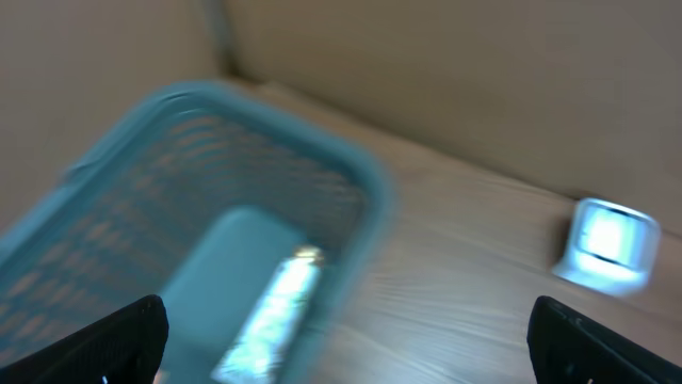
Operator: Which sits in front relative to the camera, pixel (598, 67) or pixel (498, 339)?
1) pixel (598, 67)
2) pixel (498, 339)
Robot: 1
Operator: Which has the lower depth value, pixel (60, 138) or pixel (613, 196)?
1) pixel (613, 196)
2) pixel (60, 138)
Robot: 2
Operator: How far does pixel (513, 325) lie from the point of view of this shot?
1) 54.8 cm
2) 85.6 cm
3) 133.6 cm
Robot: 1
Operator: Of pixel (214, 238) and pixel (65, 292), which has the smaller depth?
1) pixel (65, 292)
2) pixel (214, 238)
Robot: 1
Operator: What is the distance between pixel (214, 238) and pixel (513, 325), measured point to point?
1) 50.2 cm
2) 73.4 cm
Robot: 1
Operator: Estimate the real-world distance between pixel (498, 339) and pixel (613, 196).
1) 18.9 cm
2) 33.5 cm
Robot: 2
